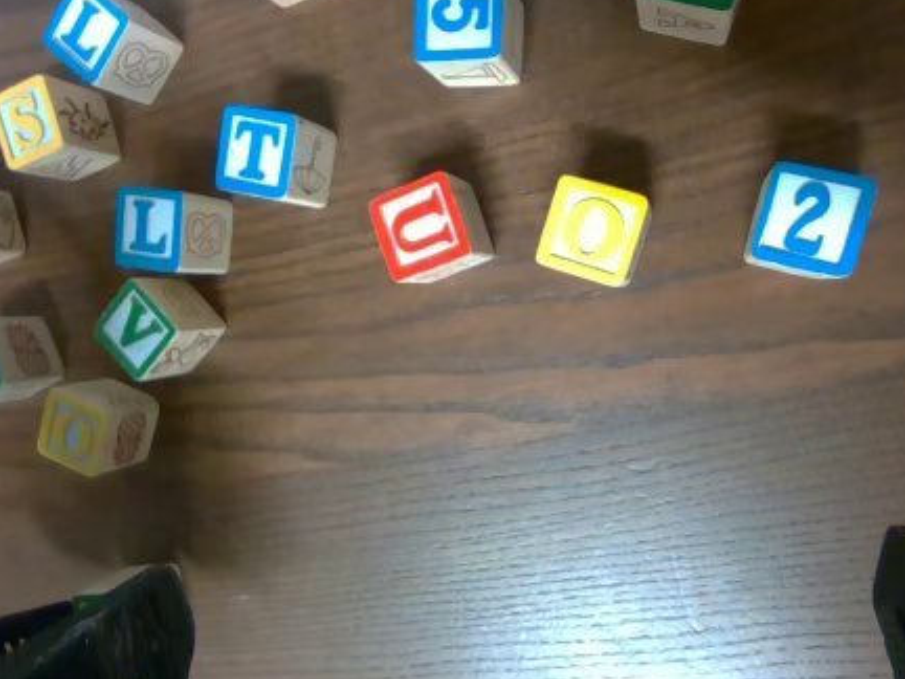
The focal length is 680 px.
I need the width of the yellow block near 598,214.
My estimate is 0.030 m.
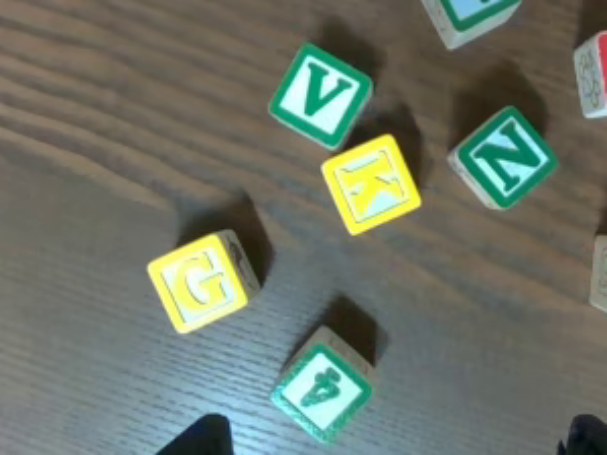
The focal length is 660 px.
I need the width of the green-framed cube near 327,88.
My estimate is 0.031 m.
